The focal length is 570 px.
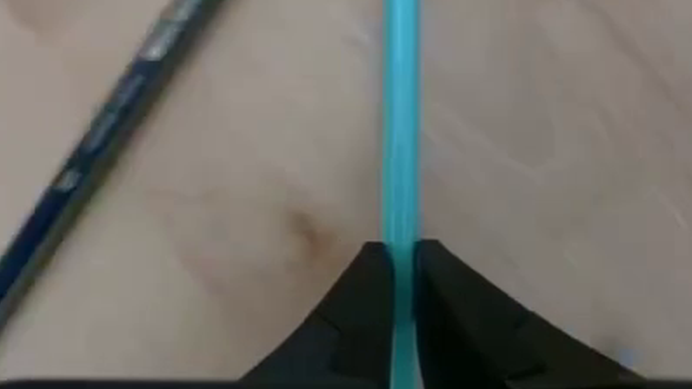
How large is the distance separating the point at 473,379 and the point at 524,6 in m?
0.090

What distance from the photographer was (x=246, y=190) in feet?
0.406

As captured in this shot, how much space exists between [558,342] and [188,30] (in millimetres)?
101

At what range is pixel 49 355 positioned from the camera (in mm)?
122

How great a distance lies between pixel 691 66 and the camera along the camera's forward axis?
0.124 meters

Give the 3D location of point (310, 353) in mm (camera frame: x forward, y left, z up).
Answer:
(65, 4, -18)

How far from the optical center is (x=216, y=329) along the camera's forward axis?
0.121m

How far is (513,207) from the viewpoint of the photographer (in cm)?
12.2

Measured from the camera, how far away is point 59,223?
120 mm

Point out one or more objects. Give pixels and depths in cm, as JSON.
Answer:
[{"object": "turquoise pencil", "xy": [397, 80], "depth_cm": 11.6}]

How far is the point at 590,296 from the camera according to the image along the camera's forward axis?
4.74 inches

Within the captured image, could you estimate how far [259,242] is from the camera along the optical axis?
12.3cm

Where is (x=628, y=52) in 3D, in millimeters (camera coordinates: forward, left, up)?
(124, -63, 32)

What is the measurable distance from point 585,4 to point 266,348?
0.104 m

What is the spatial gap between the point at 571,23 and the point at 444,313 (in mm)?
81
